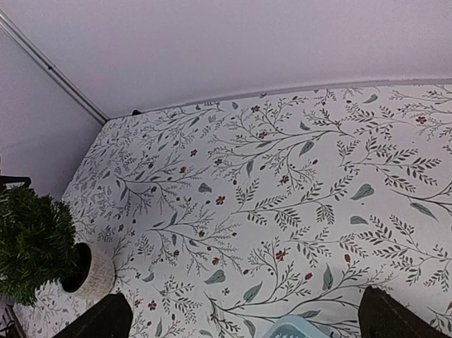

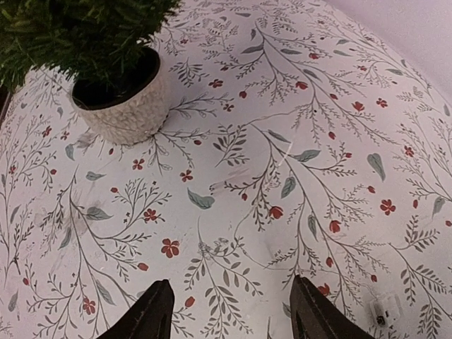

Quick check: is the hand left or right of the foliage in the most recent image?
Right.
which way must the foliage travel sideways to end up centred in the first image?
Right.
